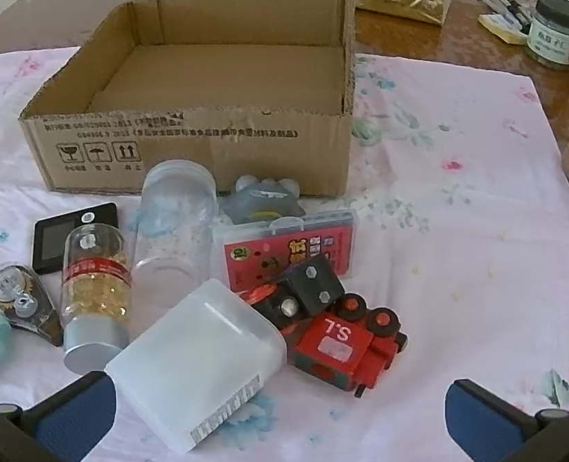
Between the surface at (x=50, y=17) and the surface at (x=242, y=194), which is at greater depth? surface at (x=50, y=17)
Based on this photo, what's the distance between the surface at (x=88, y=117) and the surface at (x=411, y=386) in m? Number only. 0.282
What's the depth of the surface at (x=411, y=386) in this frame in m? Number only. 0.284
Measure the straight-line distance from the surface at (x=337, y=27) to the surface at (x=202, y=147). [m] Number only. 0.260
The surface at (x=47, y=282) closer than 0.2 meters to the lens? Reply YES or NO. NO
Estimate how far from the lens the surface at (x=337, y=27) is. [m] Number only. 0.525
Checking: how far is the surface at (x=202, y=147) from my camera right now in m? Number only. 0.357
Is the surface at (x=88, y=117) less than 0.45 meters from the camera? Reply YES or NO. YES
